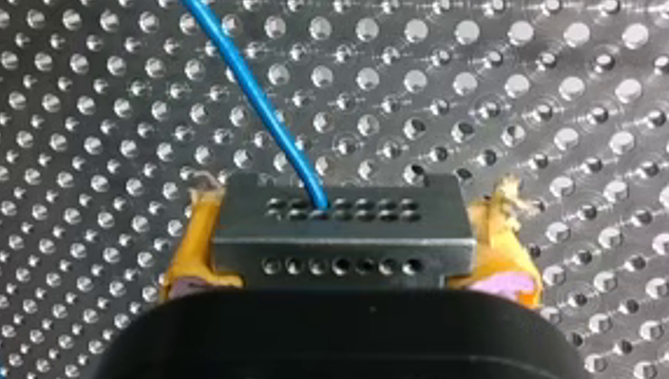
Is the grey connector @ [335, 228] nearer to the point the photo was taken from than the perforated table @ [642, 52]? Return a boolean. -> true
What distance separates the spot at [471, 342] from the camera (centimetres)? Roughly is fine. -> roughly 8 cm
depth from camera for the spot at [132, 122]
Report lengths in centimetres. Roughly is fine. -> roughly 33 cm
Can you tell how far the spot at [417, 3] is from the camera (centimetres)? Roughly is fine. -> roughly 27 cm
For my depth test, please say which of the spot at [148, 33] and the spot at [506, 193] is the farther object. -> the spot at [148, 33]
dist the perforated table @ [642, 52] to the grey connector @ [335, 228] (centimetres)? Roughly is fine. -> roughly 19 cm
